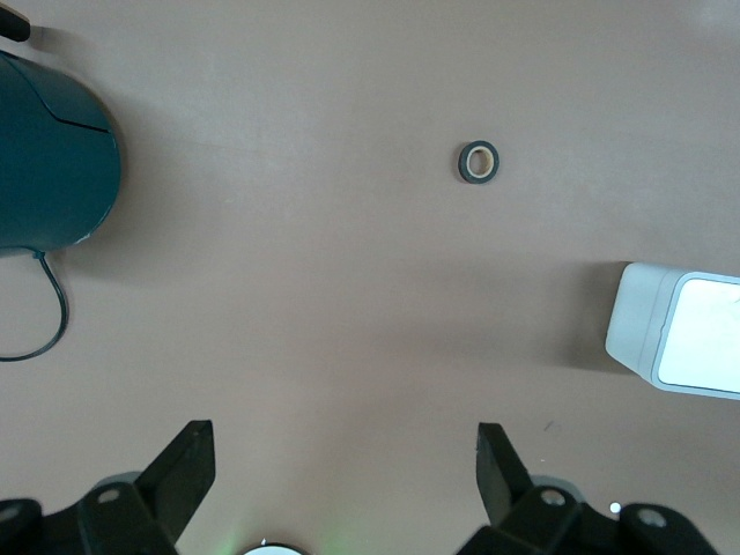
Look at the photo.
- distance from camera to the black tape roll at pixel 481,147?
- 58.8 centimeters
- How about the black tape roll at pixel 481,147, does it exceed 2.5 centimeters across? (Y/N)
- Y
